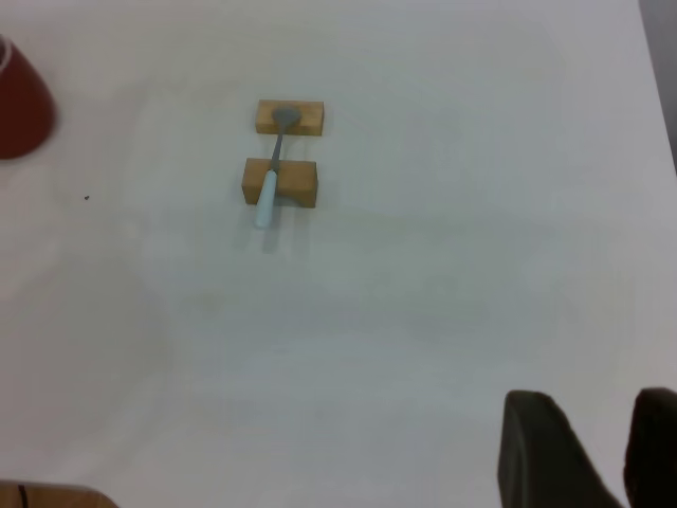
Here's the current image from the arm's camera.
Prompt: distance from point 351,84 to the spoon @ 269,196? Use metres.
Response: 0.172 m.

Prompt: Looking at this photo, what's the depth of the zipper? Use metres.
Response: No zipper in view, so I can't say.

Prompt: What's nearer the camera in this picture, point 544,220 or point 256,455?
Response: Point 256,455.

